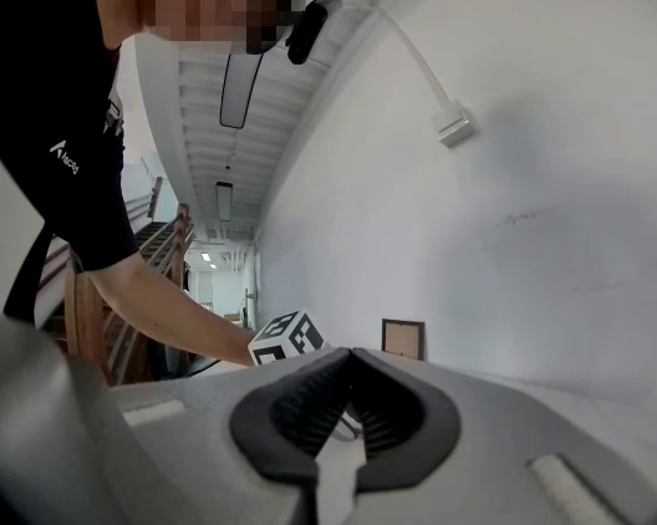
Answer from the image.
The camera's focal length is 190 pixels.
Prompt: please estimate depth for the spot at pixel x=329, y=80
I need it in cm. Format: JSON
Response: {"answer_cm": 106.4}

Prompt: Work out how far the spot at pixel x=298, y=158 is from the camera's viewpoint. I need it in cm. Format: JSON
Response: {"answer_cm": 152.9}

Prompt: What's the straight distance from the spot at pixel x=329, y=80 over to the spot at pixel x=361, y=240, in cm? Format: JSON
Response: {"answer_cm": 133.1}

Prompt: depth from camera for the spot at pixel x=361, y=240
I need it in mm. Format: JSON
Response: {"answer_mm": 715}

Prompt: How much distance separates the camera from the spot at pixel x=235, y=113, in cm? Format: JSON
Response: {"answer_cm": 113.2}

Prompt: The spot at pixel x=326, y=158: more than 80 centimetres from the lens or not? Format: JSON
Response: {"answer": true}

